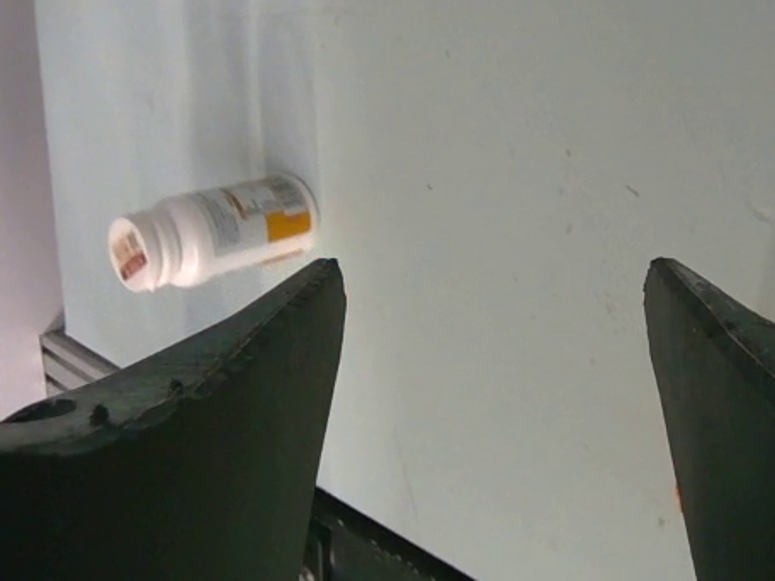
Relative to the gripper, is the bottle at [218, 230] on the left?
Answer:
Yes.
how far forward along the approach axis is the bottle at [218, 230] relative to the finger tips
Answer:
About 15 cm.
